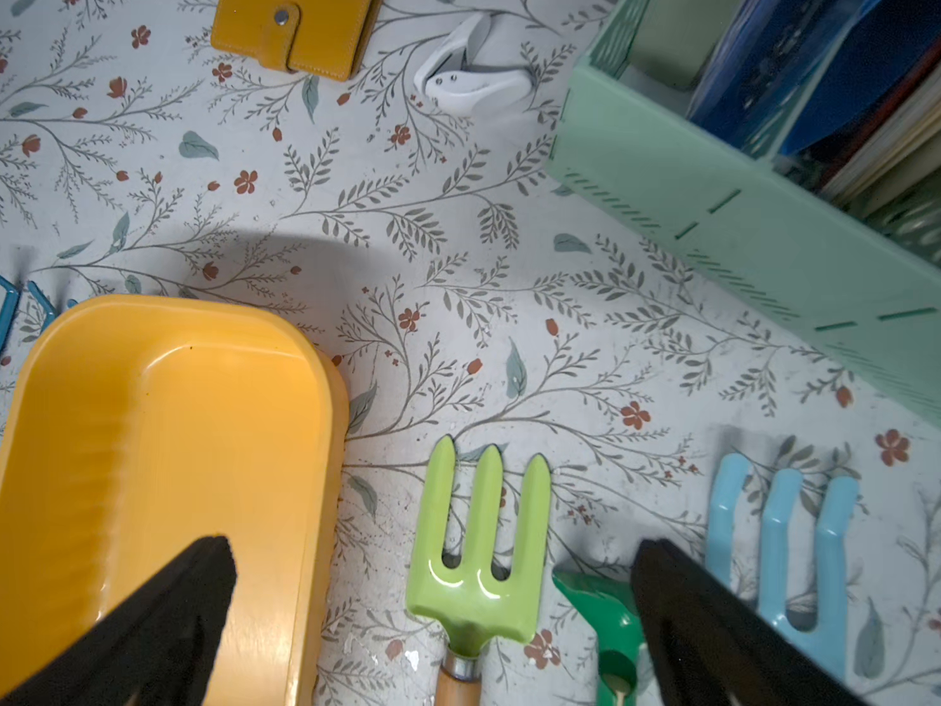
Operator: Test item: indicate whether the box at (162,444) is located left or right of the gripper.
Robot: Left.
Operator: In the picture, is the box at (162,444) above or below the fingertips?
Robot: Above.
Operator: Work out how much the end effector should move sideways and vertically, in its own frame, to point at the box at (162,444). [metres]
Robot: 0.174 metres to the left / 0.097 metres down.
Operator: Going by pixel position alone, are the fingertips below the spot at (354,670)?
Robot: No.
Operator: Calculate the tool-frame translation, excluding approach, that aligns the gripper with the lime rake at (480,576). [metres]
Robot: 0.022 metres to the right / 0.135 metres down.
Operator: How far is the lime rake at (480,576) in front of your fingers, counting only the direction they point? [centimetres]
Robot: 8.8 centimetres.
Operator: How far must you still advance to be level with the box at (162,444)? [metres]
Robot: 0.142 metres.
